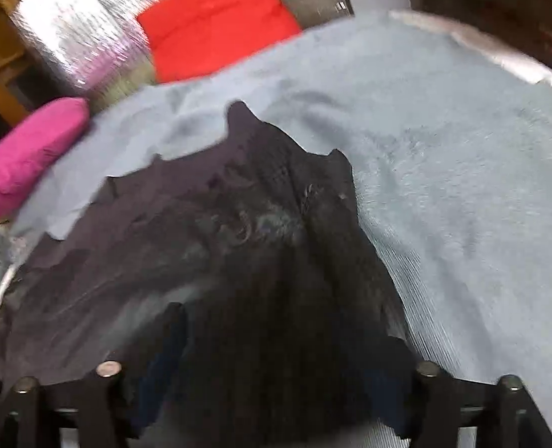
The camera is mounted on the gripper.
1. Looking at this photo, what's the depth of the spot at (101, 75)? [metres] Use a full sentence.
From the viewpoint of this photo, the spot at (101, 75) is 0.857 m away.
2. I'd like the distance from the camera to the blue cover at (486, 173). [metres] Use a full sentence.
The distance between the camera and the blue cover at (486, 173) comes out to 0.207 m.
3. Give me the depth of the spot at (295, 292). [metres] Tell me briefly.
The spot at (295, 292) sits 0.170 m from the camera.
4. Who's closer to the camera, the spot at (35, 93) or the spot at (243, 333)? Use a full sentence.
Between the spot at (35, 93) and the spot at (243, 333), the one that comes first in depth is the spot at (243, 333).
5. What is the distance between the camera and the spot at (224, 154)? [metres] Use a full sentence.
The distance between the camera and the spot at (224, 154) comes out to 0.282 m.
